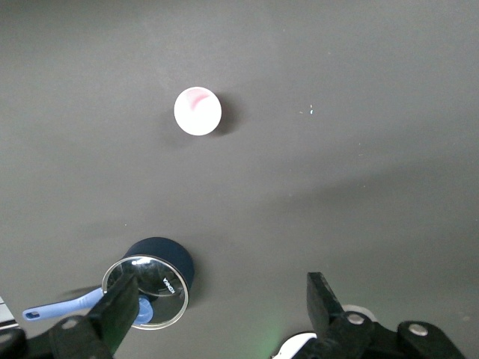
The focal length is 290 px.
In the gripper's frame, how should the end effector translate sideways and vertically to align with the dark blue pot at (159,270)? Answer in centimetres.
left by 14.8 centimetres, down by 13.9 centimetres
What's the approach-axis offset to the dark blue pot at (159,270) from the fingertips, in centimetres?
37.6 centimetres
